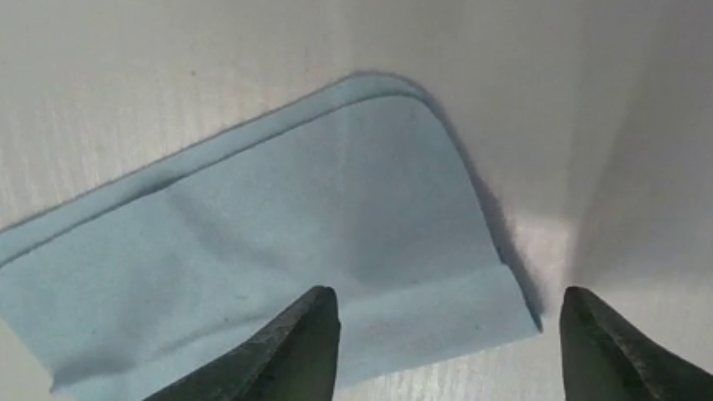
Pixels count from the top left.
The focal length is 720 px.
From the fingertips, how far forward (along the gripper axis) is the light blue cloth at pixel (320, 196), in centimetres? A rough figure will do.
Approx. 2 cm.
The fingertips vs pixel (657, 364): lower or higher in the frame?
Higher.
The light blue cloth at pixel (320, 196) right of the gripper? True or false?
False.
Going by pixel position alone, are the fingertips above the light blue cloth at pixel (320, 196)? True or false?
False.
